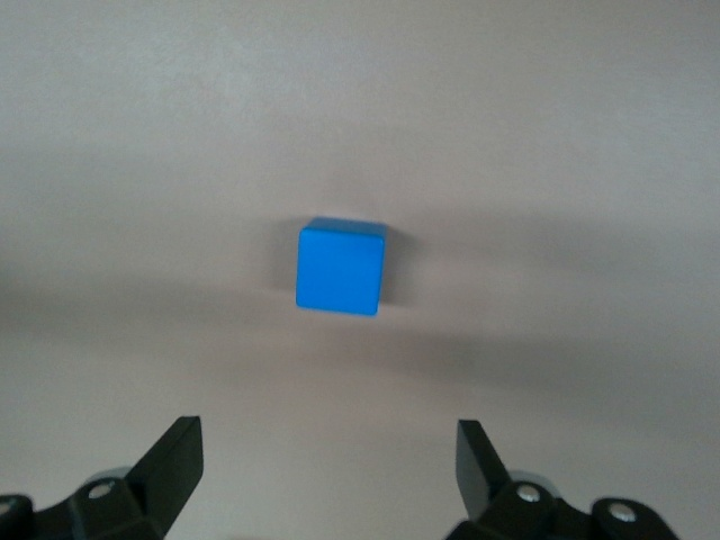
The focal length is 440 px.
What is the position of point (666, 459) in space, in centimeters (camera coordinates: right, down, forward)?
(23.8, 14.7, 33.7)

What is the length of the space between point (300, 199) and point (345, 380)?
14.0 cm

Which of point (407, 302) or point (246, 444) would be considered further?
point (246, 444)

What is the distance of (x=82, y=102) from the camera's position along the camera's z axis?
0.933 ft

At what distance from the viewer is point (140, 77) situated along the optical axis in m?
0.28

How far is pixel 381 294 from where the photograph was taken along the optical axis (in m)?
0.31

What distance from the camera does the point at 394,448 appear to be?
1.140ft

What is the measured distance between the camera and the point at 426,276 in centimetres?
30.6

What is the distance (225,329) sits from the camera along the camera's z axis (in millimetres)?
325

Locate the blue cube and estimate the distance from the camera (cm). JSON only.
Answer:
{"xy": [340, 267], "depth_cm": 25.5}

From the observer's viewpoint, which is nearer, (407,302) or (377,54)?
(377,54)

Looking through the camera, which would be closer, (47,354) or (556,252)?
(556,252)

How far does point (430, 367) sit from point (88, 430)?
28.7 cm

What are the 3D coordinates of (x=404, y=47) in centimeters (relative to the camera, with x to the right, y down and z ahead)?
(2.5, -13.7, 26.5)

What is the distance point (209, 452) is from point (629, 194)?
370mm

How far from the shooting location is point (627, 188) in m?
0.28

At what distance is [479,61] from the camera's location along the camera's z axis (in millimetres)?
265
